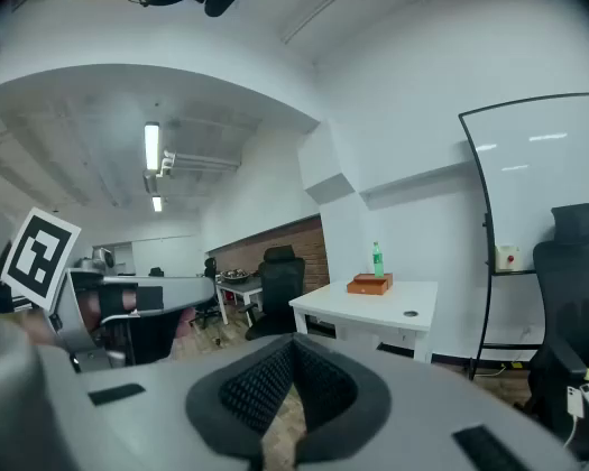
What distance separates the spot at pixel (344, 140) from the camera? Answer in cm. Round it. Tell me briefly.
Its depth is about 135 cm.
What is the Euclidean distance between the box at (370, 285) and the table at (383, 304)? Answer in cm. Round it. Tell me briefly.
17 cm
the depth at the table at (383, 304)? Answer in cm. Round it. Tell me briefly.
Looks like 78 cm.
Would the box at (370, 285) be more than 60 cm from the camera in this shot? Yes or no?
yes
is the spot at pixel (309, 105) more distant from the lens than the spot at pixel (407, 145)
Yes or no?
yes
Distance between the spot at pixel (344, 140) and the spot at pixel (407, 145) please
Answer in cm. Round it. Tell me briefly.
Around 53 cm, point to point.
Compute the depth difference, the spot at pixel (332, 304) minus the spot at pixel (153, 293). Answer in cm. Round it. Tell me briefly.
By about 80 cm.
